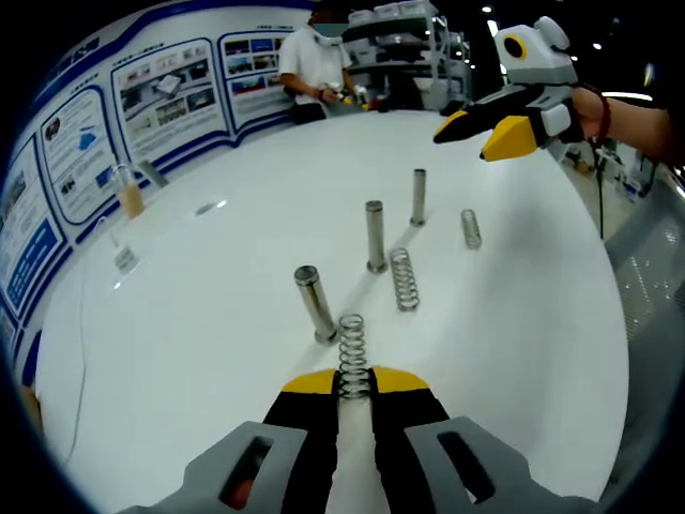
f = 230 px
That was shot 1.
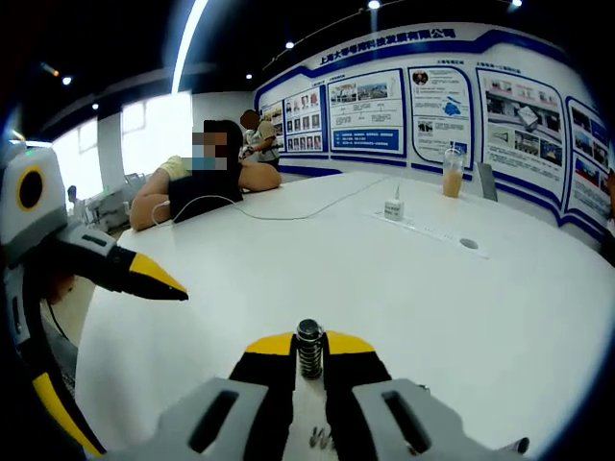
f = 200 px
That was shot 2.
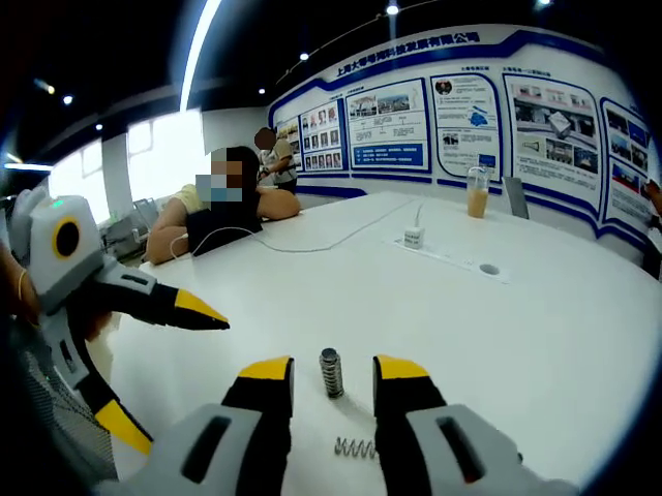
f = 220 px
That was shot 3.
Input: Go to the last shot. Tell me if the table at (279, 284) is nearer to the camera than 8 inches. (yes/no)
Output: No.
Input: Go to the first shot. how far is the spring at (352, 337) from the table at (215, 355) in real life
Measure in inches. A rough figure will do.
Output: 4
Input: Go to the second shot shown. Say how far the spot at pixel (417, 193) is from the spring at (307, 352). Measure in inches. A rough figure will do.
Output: 26
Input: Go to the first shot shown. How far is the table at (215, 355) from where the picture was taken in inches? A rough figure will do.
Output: 5
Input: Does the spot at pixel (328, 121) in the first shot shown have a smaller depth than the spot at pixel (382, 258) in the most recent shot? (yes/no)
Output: No.
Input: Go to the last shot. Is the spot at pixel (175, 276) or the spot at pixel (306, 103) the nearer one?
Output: spot at pixel (175, 276)
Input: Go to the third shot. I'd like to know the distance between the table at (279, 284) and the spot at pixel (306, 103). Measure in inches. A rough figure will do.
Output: 147
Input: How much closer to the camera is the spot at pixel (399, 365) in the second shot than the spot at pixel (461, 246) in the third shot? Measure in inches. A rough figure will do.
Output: 12
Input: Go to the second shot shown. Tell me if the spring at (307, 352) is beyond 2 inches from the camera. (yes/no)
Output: Yes.
